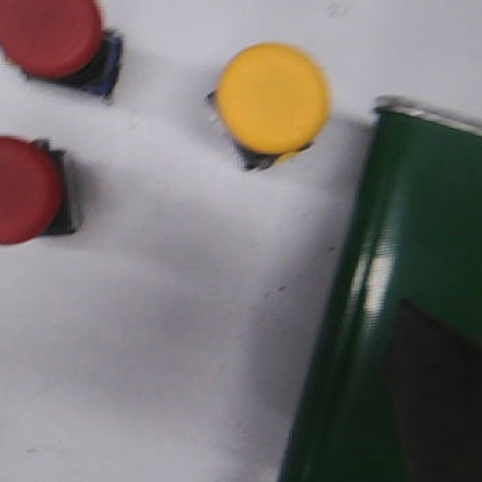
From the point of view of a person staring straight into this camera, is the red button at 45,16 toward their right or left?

Right.

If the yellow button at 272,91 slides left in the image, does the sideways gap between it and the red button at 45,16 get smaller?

Yes.

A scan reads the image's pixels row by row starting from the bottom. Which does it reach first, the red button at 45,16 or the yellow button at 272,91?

The yellow button.

